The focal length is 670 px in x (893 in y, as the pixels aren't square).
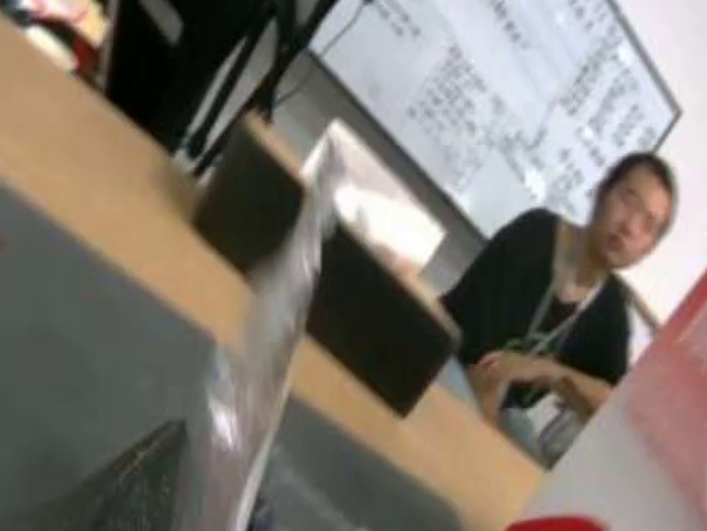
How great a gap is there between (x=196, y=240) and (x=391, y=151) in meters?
2.182

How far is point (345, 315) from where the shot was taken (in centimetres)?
56.0

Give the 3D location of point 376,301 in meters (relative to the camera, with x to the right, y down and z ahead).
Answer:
(0.020, 0.024, 0.559)

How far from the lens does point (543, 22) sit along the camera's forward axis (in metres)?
2.632

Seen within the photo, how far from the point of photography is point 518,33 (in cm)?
261.3

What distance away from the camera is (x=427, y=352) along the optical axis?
1.881 feet

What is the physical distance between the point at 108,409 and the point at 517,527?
0.784 feet

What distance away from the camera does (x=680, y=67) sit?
9.189 feet

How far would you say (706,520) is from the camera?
12.01 inches

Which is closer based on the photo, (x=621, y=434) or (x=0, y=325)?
(x=0, y=325)

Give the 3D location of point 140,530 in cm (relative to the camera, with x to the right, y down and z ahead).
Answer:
(-3.2, 3.0, 10.1)

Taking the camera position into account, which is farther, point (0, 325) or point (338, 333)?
point (338, 333)

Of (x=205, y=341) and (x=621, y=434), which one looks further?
(x=205, y=341)

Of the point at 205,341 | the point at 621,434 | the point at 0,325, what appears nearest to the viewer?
the point at 0,325

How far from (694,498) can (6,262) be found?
34.4 centimetres

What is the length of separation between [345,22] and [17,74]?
1979mm

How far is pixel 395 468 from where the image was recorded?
1.668ft

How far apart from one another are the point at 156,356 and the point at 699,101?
3022 mm

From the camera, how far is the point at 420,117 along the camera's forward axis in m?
2.597

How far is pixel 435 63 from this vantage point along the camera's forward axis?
2.546 m

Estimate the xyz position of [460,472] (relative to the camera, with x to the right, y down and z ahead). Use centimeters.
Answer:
(9.9, 14.5, 60.9)

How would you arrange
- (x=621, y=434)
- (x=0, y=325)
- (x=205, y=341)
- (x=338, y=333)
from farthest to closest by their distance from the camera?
(x=338, y=333)
(x=205, y=341)
(x=621, y=434)
(x=0, y=325)

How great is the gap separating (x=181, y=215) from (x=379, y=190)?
0.533 ft
